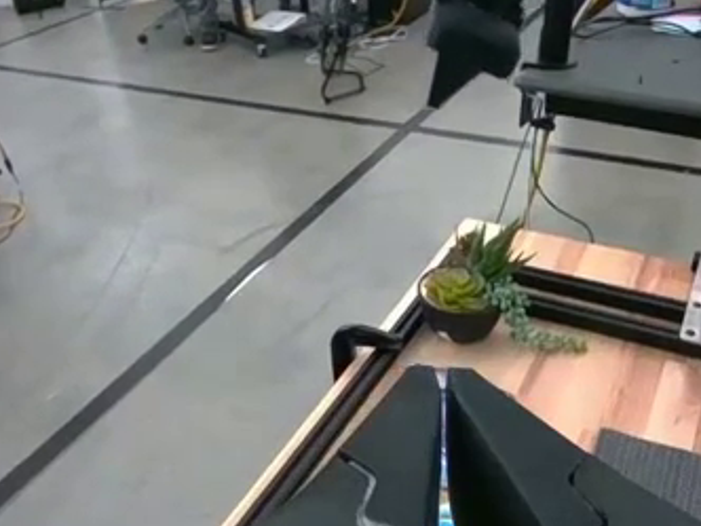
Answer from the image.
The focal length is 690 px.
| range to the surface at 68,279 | 2.53 meters. |
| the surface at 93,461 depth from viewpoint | 1.81 meters. |
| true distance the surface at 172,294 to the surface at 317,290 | 0.51 meters. |
